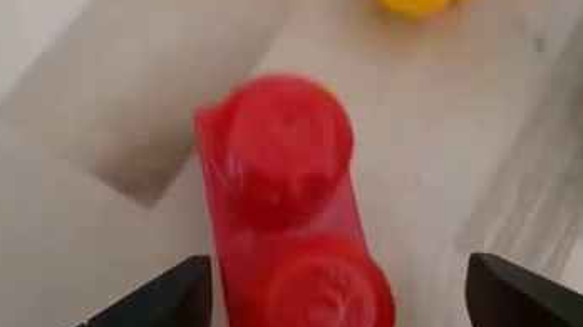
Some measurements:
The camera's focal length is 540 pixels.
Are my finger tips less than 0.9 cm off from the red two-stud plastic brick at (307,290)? no
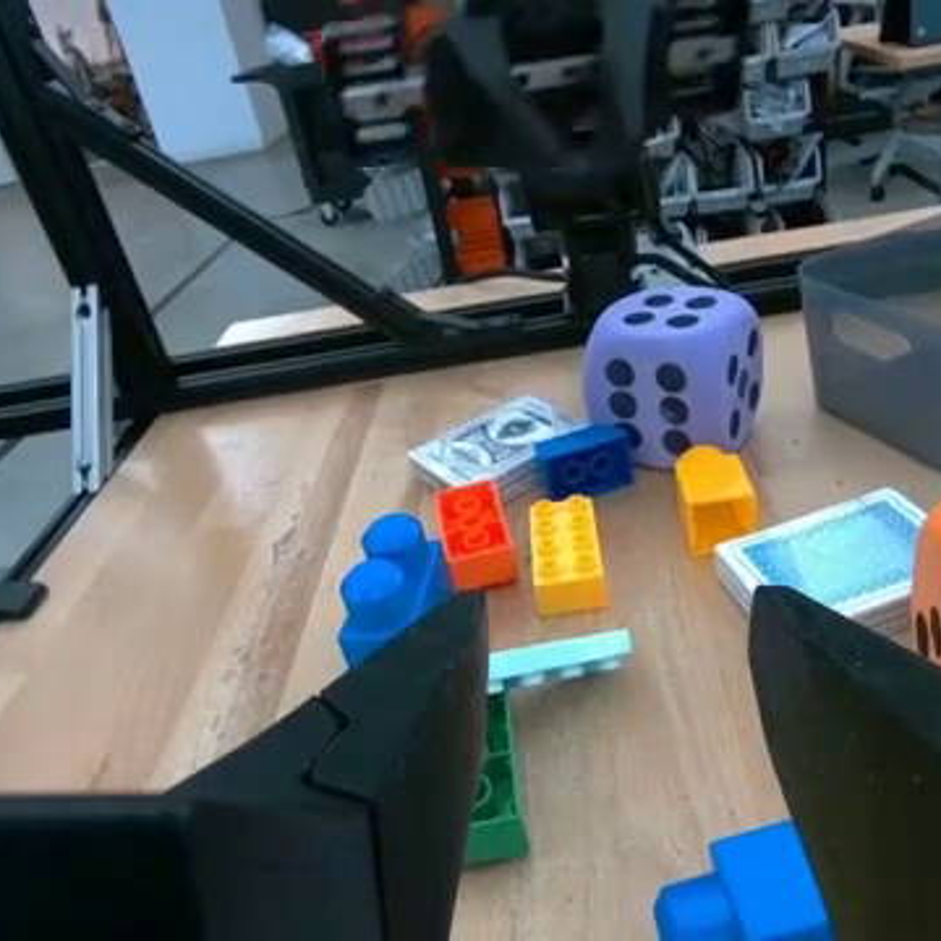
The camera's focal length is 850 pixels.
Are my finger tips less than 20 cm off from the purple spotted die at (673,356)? no
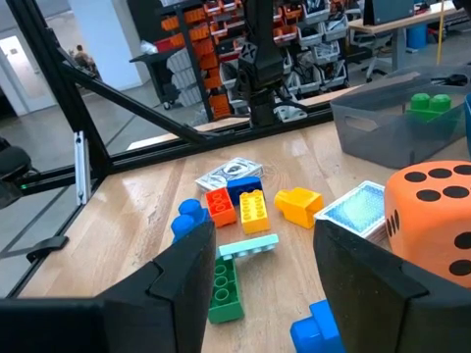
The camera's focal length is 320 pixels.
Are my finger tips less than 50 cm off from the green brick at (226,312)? yes
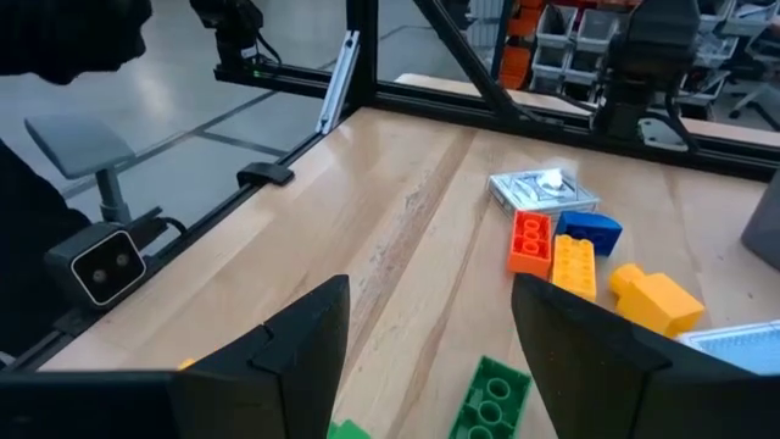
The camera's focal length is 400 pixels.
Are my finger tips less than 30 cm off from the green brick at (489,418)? yes
